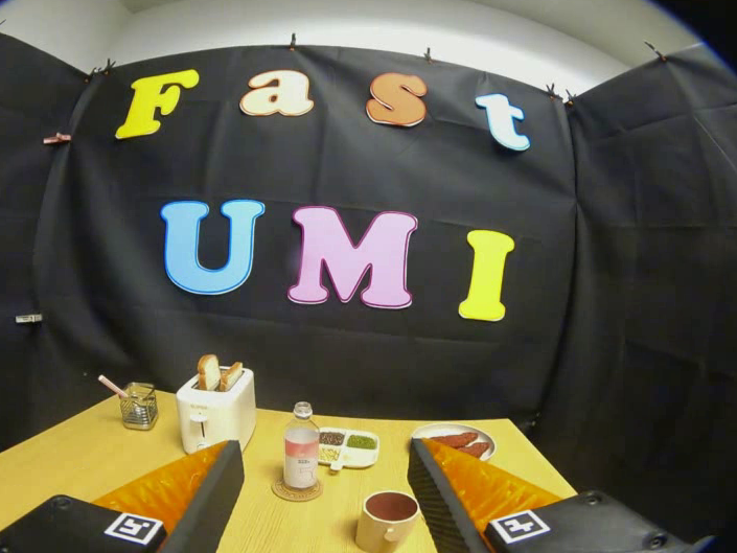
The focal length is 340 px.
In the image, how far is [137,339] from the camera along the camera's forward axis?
835 millimetres

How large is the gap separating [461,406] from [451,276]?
18.42 inches

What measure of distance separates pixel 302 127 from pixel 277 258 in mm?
474

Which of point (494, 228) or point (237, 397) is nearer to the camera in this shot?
point (237, 397)

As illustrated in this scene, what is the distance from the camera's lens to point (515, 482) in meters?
0.092

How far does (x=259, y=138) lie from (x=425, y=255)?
636 mm

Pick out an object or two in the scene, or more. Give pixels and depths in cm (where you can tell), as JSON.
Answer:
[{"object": "round cork coaster", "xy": [296, 493], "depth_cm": 45.5}, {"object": "wire mesh holder", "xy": [139, 405]}, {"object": "clear plastic bottle", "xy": [300, 448]}, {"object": "round plate", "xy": [455, 438], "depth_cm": 68.8}, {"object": "white toaster", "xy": [216, 411], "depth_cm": 51.8}, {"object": "white divided dish", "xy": [348, 446], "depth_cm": 63.6}]

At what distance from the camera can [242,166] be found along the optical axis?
2.983 ft

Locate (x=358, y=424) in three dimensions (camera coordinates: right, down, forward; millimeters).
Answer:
(-19, 417, 770)

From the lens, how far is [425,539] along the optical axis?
351mm

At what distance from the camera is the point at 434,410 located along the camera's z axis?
970 millimetres

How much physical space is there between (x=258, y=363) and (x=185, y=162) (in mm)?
729

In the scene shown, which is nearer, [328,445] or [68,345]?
[328,445]

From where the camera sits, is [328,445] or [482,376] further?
[482,376]

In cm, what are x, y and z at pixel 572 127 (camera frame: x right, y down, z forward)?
(86.1, -73.1, 110.6)

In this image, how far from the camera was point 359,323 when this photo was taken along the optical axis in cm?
93.9

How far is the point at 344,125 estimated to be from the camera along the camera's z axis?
960 millimetres

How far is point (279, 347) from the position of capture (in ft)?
2.973
